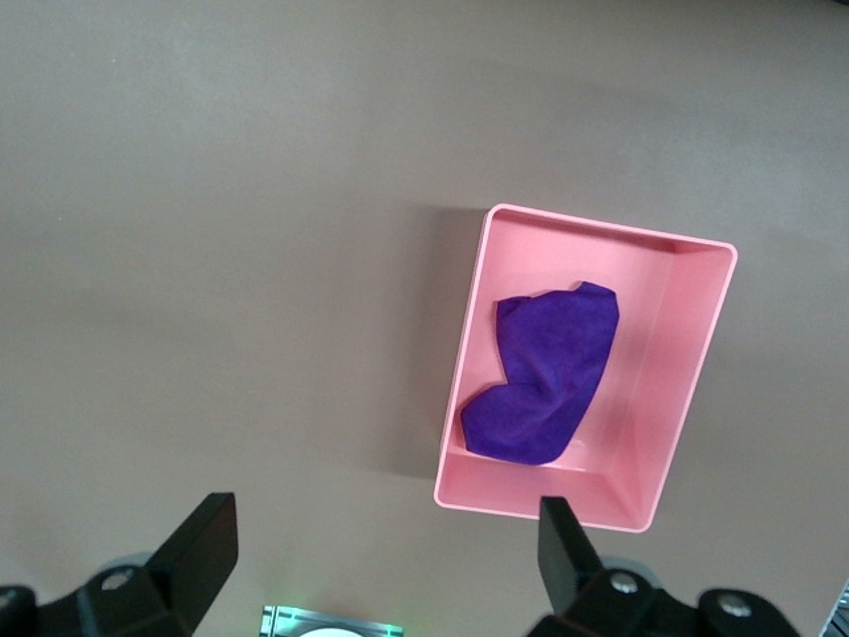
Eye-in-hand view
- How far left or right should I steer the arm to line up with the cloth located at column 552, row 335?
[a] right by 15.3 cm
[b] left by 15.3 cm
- a
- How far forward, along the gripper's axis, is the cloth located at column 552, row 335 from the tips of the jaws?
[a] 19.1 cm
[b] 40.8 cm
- b
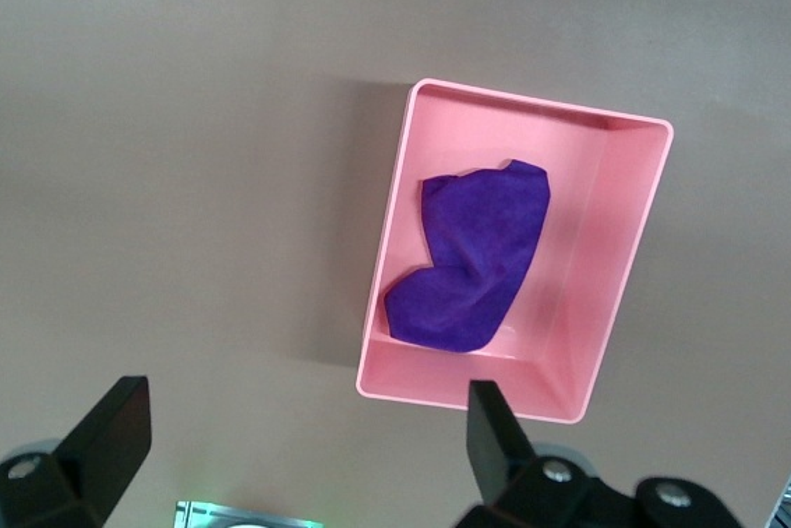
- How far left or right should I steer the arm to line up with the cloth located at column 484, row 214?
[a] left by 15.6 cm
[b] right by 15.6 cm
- b
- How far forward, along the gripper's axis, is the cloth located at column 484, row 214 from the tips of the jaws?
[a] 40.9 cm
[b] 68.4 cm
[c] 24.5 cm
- a
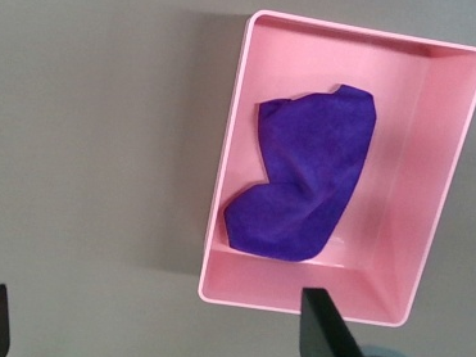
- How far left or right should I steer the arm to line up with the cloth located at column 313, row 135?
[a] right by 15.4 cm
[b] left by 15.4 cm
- a
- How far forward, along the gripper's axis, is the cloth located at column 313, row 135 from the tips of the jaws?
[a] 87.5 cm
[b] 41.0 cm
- b
